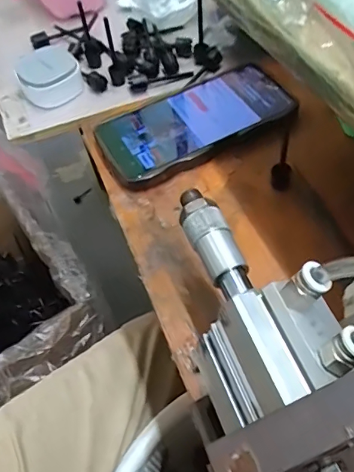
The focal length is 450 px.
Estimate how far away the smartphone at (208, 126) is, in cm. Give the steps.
Opposite edges: (108, 163), (284, 89)
Actual span across the line of sight ≈ 16.3 cm
Apparent span = √((284 - 108)² + (163 - 89)²) = 191 px
Distance = focal length × actual span / apparent span = 450 × 16.3 / 191 = 38.4 cm
